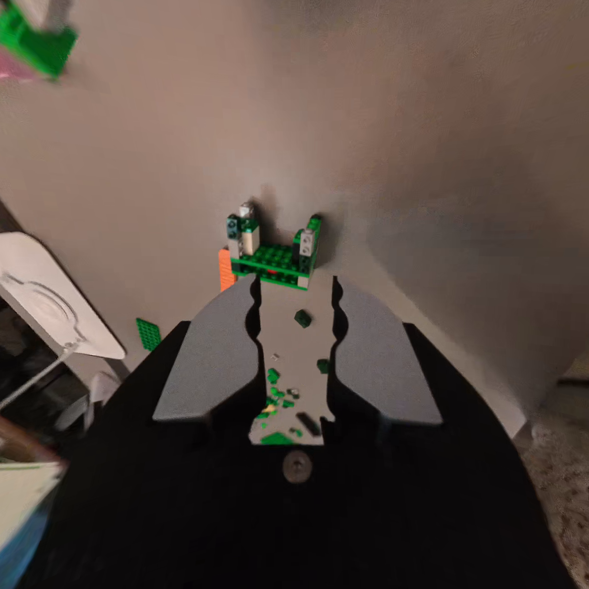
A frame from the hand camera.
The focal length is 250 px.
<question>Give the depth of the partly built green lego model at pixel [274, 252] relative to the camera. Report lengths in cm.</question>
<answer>20.3 cm</answer>
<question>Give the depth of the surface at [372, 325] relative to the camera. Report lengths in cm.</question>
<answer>9.2 cm</answer>
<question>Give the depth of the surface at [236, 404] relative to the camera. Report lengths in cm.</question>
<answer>6.7 cm</answer>
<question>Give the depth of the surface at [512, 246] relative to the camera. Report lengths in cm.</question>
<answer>16.5 cm</answer>
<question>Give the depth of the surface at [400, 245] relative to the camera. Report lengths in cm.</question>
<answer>18.5 cm</answer>
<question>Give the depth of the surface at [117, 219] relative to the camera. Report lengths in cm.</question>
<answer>24.8 cm</answer>
